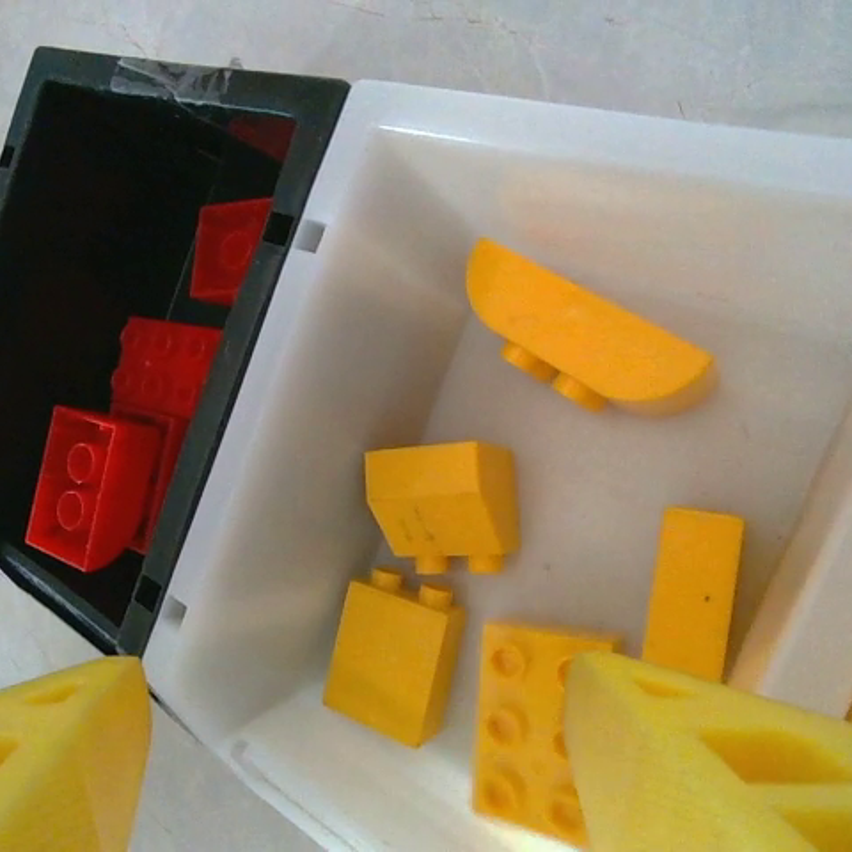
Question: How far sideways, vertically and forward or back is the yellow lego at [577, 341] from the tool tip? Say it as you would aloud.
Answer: Five centimetres to the right; two centimetres up; nine centimetres forward

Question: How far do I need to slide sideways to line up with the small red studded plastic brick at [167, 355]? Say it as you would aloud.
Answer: Six centimetres to the left

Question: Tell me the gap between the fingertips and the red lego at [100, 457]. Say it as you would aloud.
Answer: Sixteen centimetres

